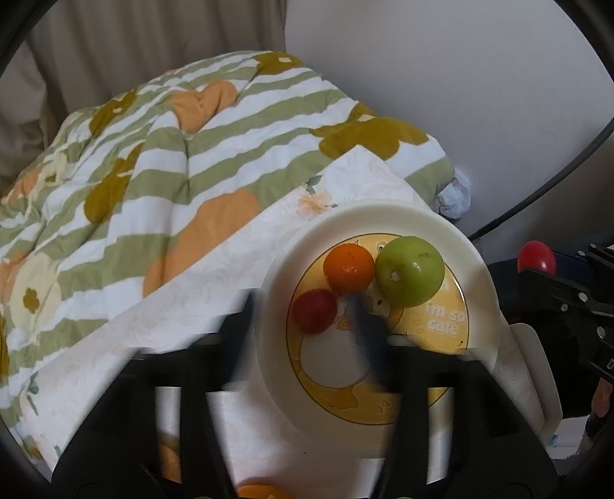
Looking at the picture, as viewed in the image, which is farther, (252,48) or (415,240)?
(252,48)

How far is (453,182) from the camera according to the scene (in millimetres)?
590

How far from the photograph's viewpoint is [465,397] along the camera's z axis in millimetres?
46

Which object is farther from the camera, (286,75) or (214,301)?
(286,75)

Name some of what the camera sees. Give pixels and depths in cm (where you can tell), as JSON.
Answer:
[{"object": "larger red fruit", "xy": [536, 256]}, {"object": "green apple", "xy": [410, 271], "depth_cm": 14.3}, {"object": "small red fruit", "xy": [315, 311], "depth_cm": 14.8}, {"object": "cream plate", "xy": [384, 215], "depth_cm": 18.8}]

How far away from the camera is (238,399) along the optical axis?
0.462ft

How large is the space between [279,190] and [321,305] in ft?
0.89

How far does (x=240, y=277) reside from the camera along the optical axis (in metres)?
0.19

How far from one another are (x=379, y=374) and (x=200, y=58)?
1285 mm

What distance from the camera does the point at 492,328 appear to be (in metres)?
0.14

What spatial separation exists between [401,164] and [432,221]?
241 millimetres

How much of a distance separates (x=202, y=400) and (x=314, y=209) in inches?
7.57

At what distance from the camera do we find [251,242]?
213 mm

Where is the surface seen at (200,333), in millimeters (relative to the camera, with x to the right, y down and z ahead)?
(-82, 76, 160)

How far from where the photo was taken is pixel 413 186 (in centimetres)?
39.1

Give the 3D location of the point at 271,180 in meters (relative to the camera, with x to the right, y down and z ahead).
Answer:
(-0.059, -0.093, 0.396)

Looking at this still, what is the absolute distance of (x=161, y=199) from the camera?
37.2 cm

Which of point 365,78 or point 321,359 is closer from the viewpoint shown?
point 321,359
